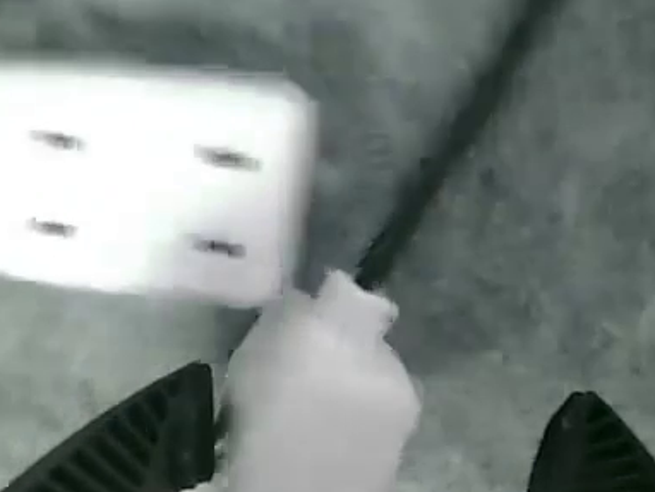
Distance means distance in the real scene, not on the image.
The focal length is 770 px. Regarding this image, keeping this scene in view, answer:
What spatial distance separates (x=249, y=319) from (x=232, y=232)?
0.079 feet

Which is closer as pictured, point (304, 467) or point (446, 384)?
point (304, 467)

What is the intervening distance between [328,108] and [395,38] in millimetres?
14

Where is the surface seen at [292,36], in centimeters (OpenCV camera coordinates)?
(-0.5, -3.1, 11.5)

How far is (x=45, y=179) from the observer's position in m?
0.10

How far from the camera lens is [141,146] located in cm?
10.2

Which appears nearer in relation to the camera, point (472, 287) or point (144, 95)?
point (144, 95)

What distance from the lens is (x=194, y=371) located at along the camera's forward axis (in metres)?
0.12

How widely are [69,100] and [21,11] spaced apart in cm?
2.1

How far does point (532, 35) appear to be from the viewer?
11.6 cm

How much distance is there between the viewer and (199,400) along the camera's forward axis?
0.371 ft

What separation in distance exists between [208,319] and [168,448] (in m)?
0.03

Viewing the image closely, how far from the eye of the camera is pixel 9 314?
122 mm

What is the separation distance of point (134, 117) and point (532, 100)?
0.06 meters

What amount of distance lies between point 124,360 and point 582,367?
76mm

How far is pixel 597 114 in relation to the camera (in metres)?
0.12

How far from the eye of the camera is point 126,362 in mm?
126

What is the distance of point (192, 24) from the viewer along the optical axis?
0.371 feet

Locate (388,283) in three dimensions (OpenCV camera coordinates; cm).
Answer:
(1.0, 0.6, 12.5)

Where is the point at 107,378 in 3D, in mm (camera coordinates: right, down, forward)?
(-37, 22, 126)
